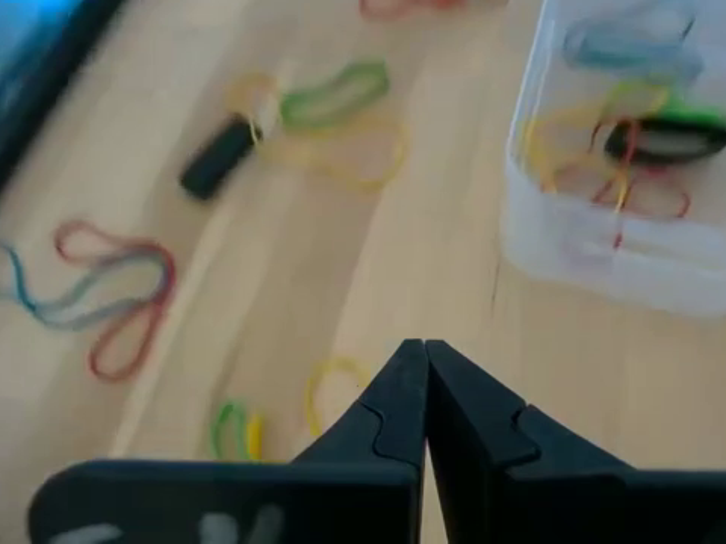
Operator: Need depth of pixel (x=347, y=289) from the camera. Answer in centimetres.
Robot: Roughly 26.4 centimetres.
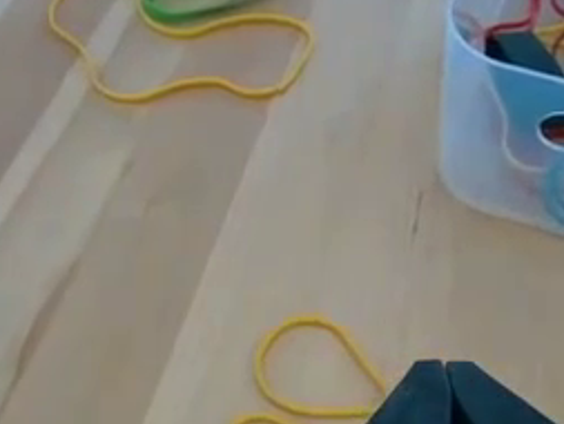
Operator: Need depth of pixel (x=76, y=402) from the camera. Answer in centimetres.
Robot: Roughly 24.7 centimetres.
